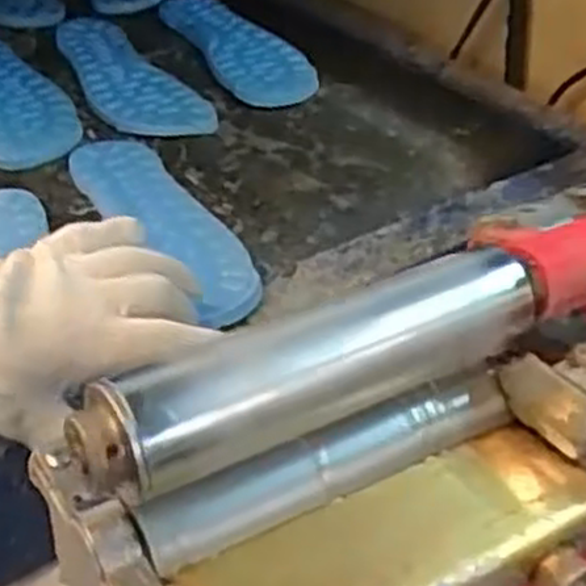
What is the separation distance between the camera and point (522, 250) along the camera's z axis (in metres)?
0.372

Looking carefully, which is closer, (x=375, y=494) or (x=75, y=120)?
(x=375, y=494)

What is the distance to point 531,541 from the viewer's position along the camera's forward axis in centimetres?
32.8

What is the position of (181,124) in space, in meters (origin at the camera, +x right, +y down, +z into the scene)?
(-0.086, -0.131, 0.753)

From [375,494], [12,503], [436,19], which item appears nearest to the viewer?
[375,494]

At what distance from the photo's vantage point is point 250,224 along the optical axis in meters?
0.653

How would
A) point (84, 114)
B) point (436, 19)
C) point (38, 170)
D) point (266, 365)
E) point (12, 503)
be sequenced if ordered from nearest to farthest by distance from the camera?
point (266, 365)
point (12, 503)
point (38, 170)
point (84, 114)
point (436, 19)

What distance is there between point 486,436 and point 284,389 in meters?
0.093

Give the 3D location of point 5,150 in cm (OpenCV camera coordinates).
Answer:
(-21.4, -10.6, 71.9)

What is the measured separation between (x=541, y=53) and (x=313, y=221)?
28.6 centimetres

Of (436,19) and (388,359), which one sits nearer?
(388,359)

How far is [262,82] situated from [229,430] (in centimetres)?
57.6

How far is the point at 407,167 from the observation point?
2.352ft

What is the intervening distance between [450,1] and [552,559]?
810 millimetres

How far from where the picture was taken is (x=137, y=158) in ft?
2.320

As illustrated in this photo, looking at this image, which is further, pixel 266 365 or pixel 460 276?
pixel 460 276

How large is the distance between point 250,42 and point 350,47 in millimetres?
90

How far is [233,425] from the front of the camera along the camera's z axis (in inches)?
11.75

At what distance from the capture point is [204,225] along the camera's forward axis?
2.079ft

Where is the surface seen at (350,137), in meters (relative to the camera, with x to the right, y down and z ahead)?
(0.044, -0.120, 0.755)

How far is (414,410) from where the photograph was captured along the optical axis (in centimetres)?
35.9

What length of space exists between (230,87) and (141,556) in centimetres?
58.6

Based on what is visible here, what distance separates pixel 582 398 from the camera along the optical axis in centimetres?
34.7
